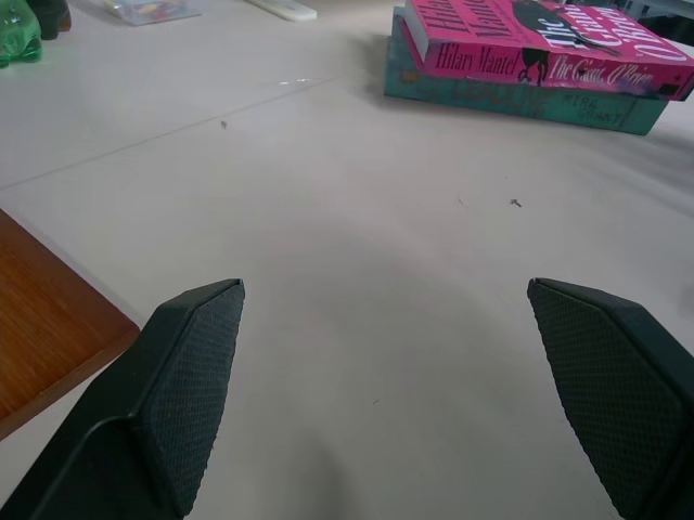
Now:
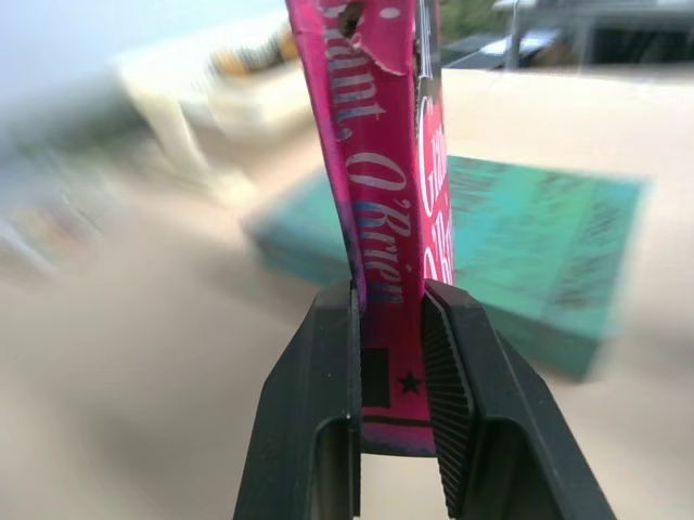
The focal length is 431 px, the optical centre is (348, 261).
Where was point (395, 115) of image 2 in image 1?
moved
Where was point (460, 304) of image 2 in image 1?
on the gripper
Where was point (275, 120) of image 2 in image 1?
out of view
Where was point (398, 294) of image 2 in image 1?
moved
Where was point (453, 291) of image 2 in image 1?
on the gripper
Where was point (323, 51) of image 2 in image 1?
out of view
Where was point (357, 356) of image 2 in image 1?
on the gripper
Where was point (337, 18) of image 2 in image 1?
out of view
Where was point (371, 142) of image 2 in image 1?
moved
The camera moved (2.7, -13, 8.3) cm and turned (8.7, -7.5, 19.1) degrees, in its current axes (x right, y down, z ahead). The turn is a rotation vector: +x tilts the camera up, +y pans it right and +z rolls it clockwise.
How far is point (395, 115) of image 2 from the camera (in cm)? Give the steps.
Match in image 1: it moved, so can't triangulate
Depth by eye ≈ 7.3 cm
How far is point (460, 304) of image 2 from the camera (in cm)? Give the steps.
Match in image 1: it moves with the camera, so can't triangulate
Depth by eye ≈ 8.0 cm
